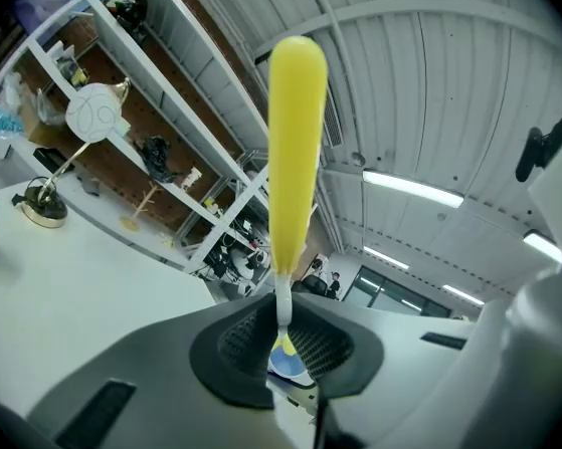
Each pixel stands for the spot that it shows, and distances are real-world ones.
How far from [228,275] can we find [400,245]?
386.4 cm

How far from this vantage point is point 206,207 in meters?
1.291

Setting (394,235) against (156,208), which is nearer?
(156,208)

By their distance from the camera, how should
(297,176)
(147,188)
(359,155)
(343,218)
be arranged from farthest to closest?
(343,218)
(359,155)
(147,188)
(297,176)

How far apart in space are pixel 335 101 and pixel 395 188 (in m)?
1.328

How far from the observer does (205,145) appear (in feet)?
3.727

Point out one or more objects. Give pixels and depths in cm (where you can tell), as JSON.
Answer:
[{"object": "cup", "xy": [286, 361]}, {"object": "brush", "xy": [295, 134], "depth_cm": 6.0}]

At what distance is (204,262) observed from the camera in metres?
1.379

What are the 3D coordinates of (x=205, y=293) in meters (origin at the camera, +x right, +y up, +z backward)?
(-0.340, -0.317, -0.617)

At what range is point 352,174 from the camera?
2182 mm

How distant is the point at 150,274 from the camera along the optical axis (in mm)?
425

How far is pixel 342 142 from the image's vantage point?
70.39 inches

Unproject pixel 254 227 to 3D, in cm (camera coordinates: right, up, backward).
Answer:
(-32.8, -3.9, -189.2)

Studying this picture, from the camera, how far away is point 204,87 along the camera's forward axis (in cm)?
107.8

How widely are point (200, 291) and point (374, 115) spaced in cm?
227.5

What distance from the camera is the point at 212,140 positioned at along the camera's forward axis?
93.0 cm

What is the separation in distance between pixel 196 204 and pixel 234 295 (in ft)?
4.933
